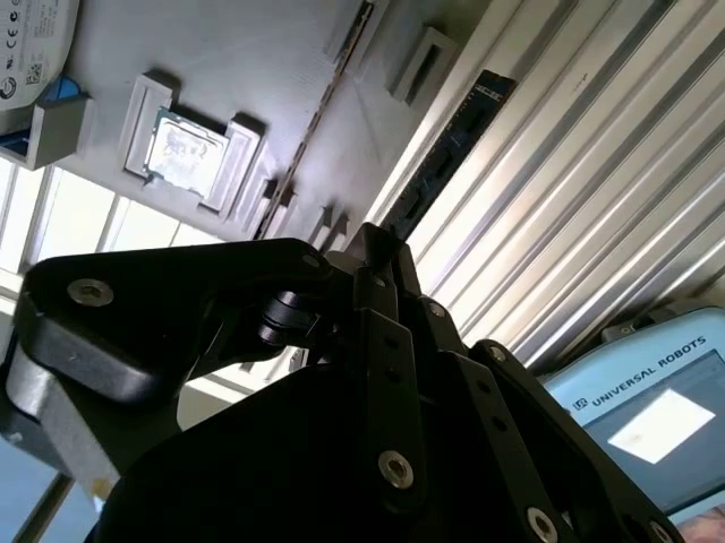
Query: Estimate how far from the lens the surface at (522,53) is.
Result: around 23 centimetres
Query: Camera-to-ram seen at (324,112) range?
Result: around 24 centimetres
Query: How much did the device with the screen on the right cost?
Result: I can't tell its price from the photo.
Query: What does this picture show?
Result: A black robotic gripper holds a dark, narrow circuit board above a ridged metallic surface, with a square chip in a grey holder at the upper left and a light blue Universal Robots device with a screen on the right.
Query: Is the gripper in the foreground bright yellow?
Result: No, the gripper is black.
